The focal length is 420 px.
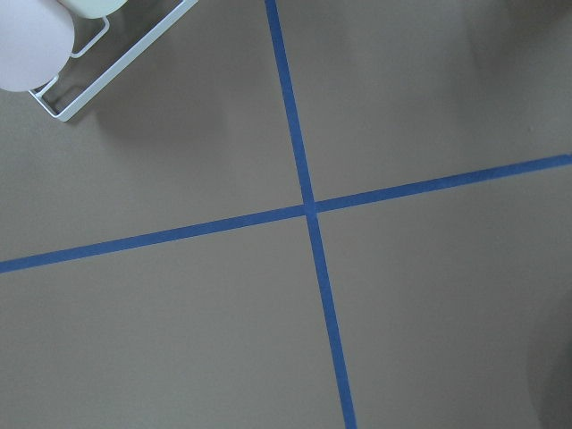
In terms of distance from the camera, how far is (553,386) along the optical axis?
1.171 ft

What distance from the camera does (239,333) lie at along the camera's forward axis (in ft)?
1.194

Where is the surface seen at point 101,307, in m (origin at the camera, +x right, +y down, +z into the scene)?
(-0.163, 0.080, 0.367)

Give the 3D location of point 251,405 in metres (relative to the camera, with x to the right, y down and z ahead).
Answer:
(-0.030, 0.164, 0.361)

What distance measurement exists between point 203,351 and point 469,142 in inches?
11.73

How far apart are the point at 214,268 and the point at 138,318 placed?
0.260ft

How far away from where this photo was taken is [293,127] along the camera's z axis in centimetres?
37.1

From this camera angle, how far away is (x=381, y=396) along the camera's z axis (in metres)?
0.359

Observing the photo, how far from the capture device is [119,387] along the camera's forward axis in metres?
0.364

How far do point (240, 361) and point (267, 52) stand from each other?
27.6cm

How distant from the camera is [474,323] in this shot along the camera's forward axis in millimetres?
361

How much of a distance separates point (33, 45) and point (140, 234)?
16.5 centimetres

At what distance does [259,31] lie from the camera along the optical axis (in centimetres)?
37.5

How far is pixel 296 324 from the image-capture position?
1.192 ft

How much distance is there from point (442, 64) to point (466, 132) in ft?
0.212

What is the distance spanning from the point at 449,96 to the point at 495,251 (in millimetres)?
143

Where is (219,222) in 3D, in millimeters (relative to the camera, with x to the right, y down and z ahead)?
(-59, 5, 368)

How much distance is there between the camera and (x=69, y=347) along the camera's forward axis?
0.366 m
